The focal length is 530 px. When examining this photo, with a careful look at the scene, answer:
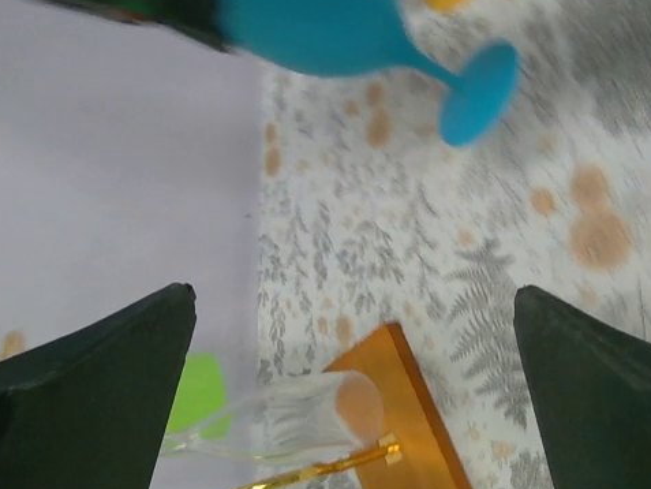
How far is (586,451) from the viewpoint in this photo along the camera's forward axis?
0.101 m

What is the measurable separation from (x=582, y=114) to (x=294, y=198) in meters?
0.377

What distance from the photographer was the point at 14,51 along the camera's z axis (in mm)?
584

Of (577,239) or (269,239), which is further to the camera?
(269,239)

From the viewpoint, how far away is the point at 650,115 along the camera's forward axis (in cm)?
35.2

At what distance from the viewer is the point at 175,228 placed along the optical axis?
2.265ft

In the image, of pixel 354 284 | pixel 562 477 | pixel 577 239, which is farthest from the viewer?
pixel 354 284

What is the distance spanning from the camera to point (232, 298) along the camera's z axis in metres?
0.740

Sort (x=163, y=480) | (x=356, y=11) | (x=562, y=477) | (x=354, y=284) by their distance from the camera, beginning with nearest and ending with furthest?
(x=562, y=477)
(x=356, y=11)
(x=354, y=284)
(x=163, y=480)

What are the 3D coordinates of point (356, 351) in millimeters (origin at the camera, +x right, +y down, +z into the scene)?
(33, 110, 552)

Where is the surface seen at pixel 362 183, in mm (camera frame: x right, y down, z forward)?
(41, -67, 582)

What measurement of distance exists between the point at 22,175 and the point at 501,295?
50.9cm

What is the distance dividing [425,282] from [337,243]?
137 mm

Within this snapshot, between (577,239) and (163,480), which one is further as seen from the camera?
(163,480)

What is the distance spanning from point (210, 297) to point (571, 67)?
0.514 meters

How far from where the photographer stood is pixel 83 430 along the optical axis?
0.095 meters

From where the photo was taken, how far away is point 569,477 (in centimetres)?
10.9

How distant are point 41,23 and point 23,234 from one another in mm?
234

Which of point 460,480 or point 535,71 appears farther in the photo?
point 460,480

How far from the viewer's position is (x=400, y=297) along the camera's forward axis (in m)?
0.533

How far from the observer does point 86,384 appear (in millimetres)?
96

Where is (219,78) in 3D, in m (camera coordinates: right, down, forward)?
(-0.146, -0.229, 0.736)

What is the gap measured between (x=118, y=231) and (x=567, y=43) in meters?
0.521
